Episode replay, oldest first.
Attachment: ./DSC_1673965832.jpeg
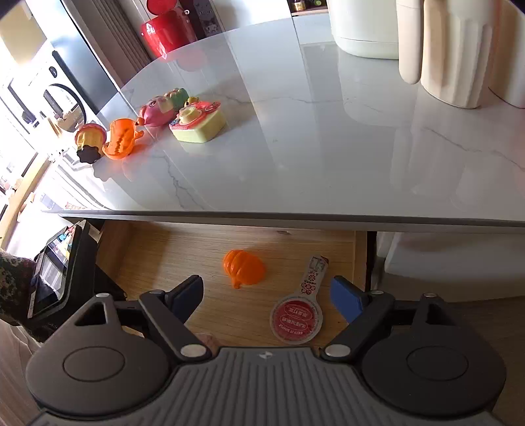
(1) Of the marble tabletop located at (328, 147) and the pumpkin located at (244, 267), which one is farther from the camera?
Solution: The pumpkin
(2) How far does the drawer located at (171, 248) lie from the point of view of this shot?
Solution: Around 0.35 meters
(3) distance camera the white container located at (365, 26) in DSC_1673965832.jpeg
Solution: Around 0.19 meters
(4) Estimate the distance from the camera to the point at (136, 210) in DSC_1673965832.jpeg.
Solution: Around 0.19 meters
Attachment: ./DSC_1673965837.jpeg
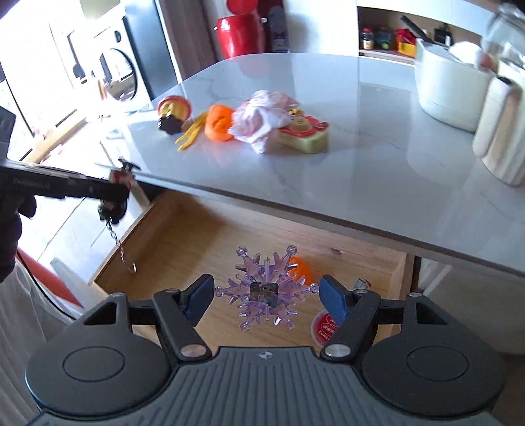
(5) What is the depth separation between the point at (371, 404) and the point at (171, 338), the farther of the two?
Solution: Around 0.02 meters
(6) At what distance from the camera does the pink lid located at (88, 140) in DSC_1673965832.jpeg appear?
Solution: Around 0.26 meters
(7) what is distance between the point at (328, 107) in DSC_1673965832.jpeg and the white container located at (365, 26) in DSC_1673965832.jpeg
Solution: Around 0.12 meters
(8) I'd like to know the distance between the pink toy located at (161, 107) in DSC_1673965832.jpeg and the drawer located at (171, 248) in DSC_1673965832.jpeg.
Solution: Around 0.21 meters
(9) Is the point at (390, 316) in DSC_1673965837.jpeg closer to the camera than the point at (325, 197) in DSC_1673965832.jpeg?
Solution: Yep
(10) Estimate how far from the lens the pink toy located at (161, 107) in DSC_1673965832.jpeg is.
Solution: Around 0.23 meters
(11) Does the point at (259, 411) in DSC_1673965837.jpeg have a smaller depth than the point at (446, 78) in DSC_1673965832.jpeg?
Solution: Yep
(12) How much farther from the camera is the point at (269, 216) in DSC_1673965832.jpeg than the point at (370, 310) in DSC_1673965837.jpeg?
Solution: 0.08 meters
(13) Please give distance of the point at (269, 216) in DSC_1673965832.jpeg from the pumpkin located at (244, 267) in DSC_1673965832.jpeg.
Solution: Around 0.15 meters
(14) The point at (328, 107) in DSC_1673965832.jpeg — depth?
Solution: Around 0.22 meters
